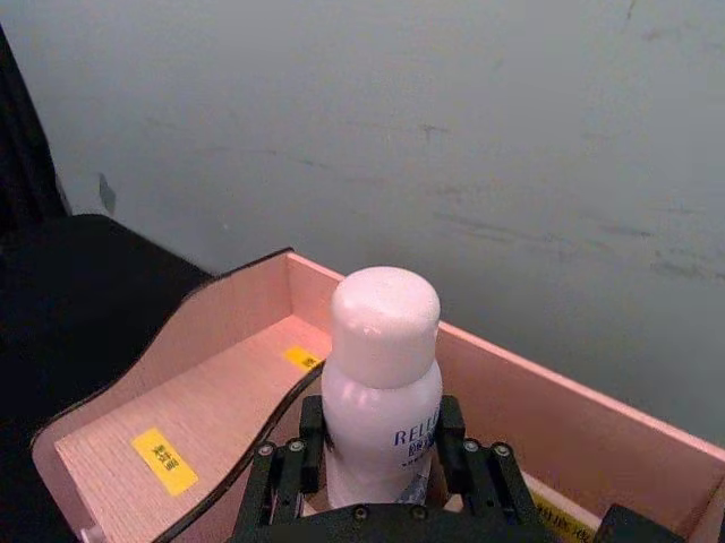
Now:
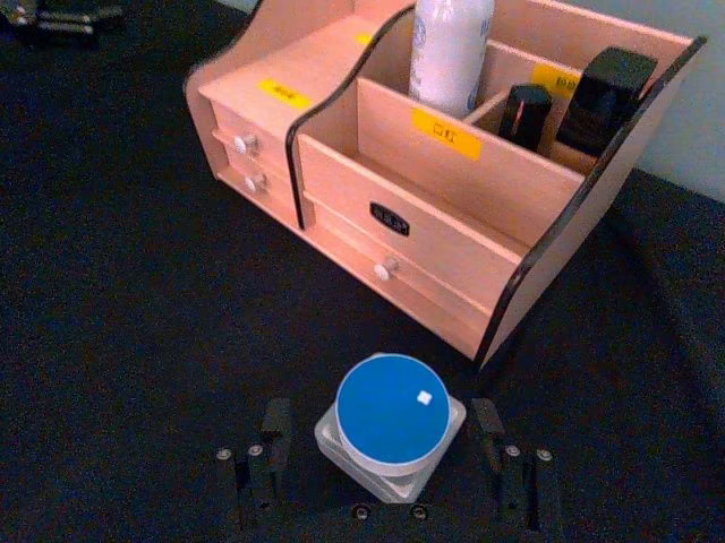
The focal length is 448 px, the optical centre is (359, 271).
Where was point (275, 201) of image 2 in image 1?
out of view
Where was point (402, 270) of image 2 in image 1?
out of view
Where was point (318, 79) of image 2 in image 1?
[220, 430]
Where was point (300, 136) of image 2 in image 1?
out of view
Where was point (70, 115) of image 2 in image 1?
out of view
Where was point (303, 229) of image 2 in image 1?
out of view
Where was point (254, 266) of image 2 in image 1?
out of view
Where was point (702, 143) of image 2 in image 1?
out of view
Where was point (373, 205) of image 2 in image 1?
out of view
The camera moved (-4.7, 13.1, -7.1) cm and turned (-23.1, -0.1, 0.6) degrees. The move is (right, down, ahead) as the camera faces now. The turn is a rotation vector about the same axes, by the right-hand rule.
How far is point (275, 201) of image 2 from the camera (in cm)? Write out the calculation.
In image 1: out of view, so can't triangulate
Estimated depth ≈ 36.3 cm
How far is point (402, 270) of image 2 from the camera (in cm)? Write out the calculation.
In image 1: out of view, so can't triangulate
Estimated depth ≈ 29.9 cm
